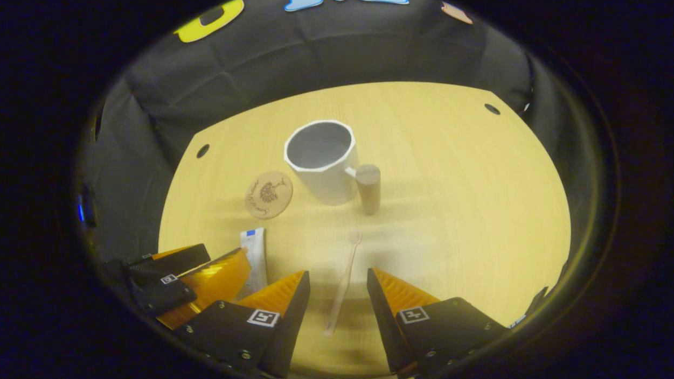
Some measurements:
In camera coordinates, the surface at 474,124 has a depth of thirty centimetres.
Straight-line distance, the surface at 474,124 to the surface at 309,92: fifty-one centimetres.
The camera sees the surface at 461,128 at a depth of thirty centimetres.
The estimated depth of the surface at 402,125 from the camera is thirty-four centimetres.
The distance separating the surface at 234,225 and the surface at 208,119 is roughly sixty-six centimetres.
Measured from the camera, the closer of the surface at 234,225 and the surface at 208,119 is the surface at 234,225.
Measured from the camera, the surface at 249,308 is seven centimetres away.
In the real scene, the surface at 402,125 and the surface at 461,128 are separated by fifteen centimetres, point to point.
